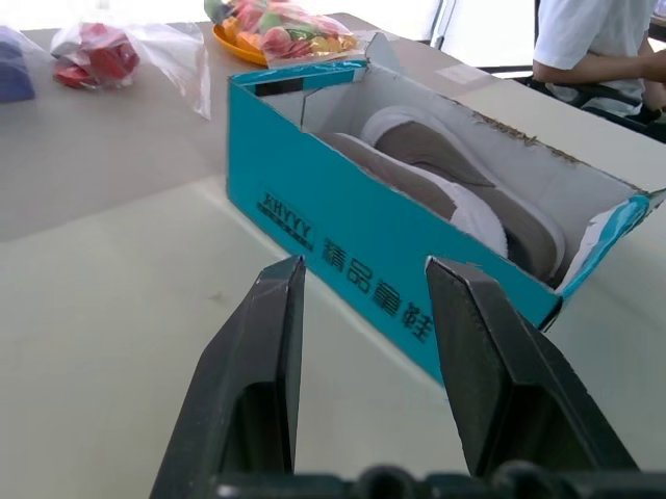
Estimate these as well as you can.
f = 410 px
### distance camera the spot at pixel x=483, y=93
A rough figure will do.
624 millimeters

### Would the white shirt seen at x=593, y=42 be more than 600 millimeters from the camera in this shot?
yes

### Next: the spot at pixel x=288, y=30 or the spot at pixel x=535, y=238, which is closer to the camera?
the spot at pixel x=535, y=238

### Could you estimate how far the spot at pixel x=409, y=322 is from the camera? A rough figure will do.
218 millimeters

